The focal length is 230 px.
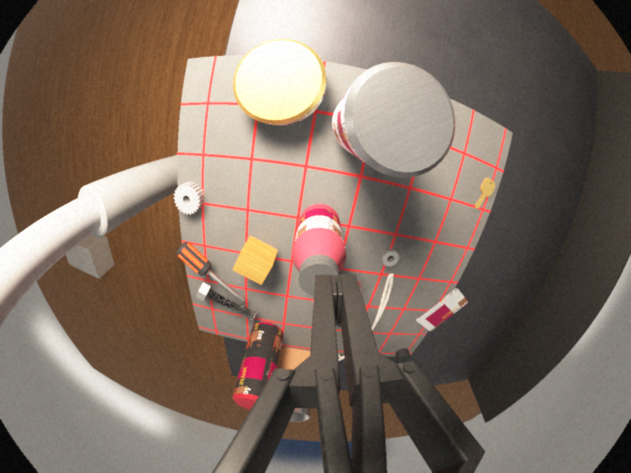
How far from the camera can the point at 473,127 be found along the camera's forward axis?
20.0 centimetres

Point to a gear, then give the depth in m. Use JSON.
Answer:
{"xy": [392, 260], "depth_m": 0.274}

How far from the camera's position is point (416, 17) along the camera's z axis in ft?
0.484

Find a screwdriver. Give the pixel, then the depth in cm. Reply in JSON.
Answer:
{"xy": [202, 266], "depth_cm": 26.6}

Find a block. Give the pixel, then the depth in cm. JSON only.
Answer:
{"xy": [255, 260], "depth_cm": 24.1}

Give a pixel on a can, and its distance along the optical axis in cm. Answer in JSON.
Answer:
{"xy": [396, 120], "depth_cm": 10.1}

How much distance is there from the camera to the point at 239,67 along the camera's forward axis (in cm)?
15.5

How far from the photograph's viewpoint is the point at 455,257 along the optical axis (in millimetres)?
277

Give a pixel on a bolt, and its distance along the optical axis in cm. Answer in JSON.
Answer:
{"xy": [208, 292], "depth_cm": 29.0}

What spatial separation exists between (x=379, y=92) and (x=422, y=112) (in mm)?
26

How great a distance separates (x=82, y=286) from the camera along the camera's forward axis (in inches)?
57.29

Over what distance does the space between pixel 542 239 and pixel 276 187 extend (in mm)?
459

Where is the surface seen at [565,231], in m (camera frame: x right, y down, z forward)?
(0.502, -0.010, 0.253)

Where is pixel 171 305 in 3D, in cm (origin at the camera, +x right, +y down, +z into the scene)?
(-108.8, 51.9, 141.7)

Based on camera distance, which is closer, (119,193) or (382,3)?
(382,3)

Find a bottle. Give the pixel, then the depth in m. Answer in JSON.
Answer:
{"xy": [318, 245], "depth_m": 0.173}

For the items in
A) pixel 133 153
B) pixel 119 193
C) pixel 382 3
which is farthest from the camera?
pixel 133 153

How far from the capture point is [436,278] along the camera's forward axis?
0.962 feet

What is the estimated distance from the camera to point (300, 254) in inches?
6.99

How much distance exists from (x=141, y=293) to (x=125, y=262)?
29.6 centimetres

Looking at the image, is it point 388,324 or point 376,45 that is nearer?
point 376,45

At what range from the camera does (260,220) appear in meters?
0.259

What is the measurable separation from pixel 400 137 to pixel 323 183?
0.139 meters
